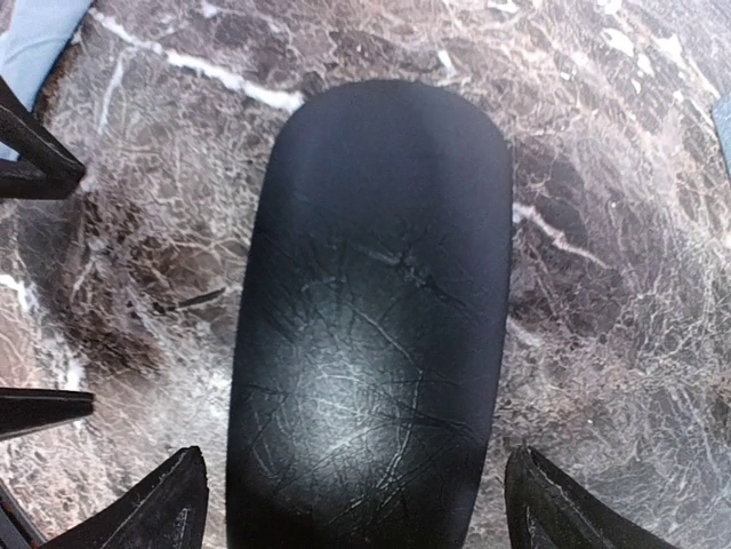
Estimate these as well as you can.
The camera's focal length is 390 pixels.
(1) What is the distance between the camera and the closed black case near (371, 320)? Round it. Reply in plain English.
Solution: It's about 8 cm away.
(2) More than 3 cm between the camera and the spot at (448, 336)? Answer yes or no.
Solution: Yes
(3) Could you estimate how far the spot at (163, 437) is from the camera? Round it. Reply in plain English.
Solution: 11 cm or so.
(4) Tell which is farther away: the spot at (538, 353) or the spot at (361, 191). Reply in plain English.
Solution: The spot at (538, 353) is further away.
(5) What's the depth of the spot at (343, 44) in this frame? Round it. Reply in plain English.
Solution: Estimated at 12 cm.
